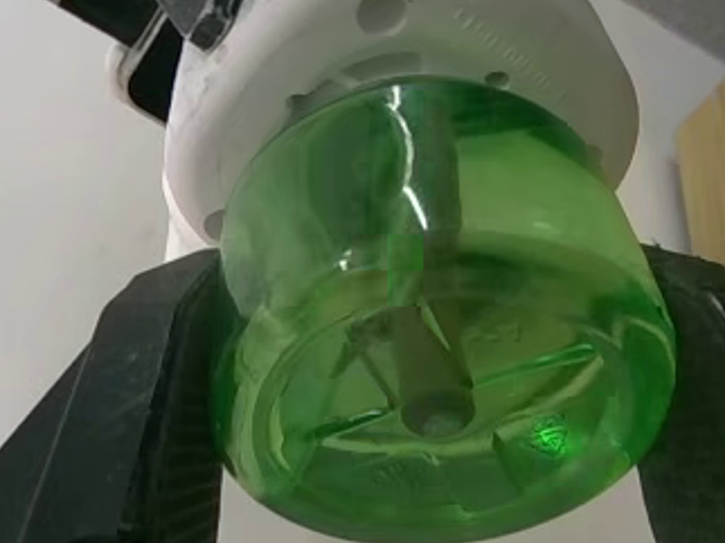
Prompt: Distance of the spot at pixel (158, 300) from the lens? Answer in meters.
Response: 0.081 m.

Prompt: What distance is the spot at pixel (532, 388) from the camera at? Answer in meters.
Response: 0.081 m.

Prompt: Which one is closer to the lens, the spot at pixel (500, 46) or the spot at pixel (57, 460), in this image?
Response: The spot at pixel (57, 460).

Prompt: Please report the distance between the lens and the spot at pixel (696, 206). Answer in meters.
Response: 0.484 m.

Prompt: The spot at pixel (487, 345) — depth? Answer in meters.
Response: 0.077 m.

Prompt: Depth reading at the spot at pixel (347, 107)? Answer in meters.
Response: 0.089 m.

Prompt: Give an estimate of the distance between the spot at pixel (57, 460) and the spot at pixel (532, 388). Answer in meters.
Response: 0.040 m.

